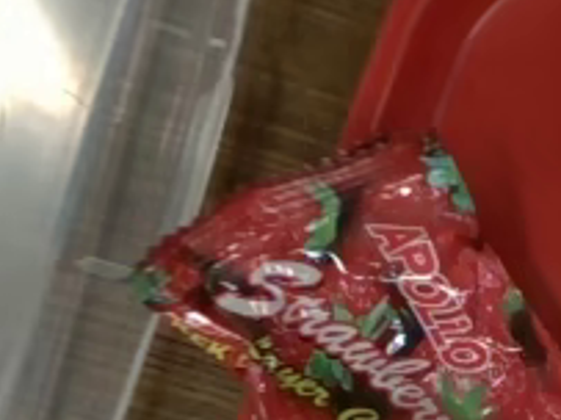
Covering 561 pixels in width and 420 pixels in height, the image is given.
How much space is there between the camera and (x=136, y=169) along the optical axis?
0.562 feet

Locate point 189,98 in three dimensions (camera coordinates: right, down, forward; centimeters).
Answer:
(-1.6, -2.1, 16.9)

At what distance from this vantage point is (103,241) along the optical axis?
174 millimetres

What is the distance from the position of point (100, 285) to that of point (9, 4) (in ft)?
0.181

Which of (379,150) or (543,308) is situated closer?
(379,150)

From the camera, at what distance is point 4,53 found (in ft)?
0.568

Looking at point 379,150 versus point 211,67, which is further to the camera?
point 211,67

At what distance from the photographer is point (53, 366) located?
0.178m

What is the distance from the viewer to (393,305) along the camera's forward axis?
146mm

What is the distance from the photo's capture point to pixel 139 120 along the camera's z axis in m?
0.170

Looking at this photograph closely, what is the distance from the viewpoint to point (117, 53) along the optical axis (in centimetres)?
16.7

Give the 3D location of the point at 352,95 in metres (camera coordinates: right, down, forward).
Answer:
(0.014, -0.022, 0.169)

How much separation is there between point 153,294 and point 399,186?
43mm

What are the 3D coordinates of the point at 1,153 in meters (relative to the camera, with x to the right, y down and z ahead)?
(-0.051, -0.011, 0.175)

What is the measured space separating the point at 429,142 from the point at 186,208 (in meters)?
0.050

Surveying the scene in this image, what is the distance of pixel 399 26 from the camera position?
0.153 m

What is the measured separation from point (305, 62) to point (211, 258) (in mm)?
46

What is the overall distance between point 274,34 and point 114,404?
0.254ft

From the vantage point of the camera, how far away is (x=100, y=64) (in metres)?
0.170

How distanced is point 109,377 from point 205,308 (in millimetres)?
42
